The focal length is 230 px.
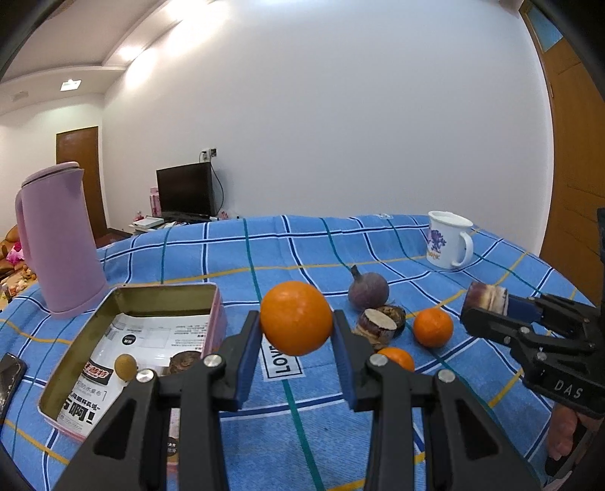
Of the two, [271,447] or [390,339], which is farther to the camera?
[390,339]

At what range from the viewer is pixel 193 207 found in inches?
71.05

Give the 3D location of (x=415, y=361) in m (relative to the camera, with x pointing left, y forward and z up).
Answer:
(-0.121, 0.195, -0.104)

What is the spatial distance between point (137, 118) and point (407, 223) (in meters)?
3.145

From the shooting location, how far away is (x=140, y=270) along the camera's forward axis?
0.347 metres

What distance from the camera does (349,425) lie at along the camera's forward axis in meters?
0.140

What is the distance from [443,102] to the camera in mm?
886

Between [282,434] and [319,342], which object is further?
[282,434]

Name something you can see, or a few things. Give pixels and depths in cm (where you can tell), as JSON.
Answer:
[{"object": "purple round fruit", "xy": [368, 289], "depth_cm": 25.7}, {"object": "white mug", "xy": [447, 240], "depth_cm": 36.3}, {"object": "dark phone", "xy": [9, 377]}, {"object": "pink tin box", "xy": [212, 313], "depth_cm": 20.0}, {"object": "small brown fruit", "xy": [125, 367], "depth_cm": 15.3}, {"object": "pink jug", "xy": [56, 241]}]

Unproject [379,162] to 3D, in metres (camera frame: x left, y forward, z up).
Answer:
(-0.492, 1.209, 0.561)

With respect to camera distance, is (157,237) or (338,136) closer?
(157,237)

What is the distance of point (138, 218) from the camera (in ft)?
6.619

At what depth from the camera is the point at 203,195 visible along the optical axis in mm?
1704

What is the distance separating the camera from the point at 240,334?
3.77 inches

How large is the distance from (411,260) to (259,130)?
57.53 inches

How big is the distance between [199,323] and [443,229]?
0.423 metres

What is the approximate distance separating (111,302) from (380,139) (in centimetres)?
140.0

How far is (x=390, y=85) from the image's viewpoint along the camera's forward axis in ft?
3.239
